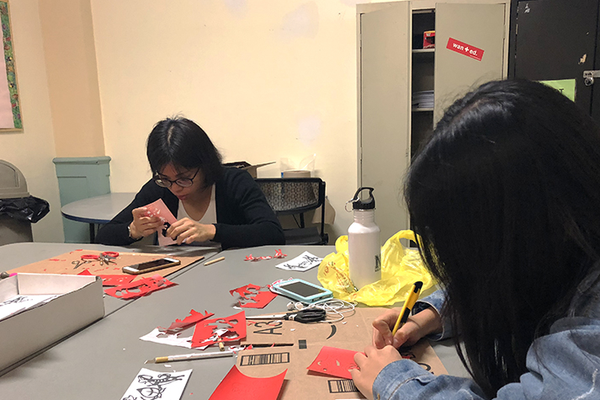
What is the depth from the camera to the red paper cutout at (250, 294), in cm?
104.7
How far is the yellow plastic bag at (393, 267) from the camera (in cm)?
109.6
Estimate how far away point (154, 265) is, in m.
1.295
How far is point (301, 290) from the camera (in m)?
1.050
